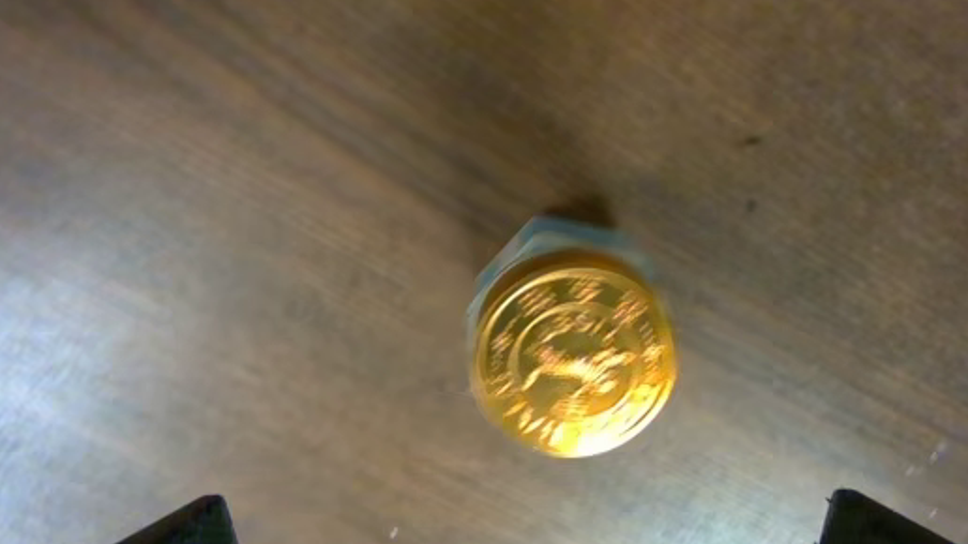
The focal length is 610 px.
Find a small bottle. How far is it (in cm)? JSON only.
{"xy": [567, 325], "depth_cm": 10.9}
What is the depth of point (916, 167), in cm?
15.9
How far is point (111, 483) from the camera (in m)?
0.179
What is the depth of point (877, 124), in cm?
15.6
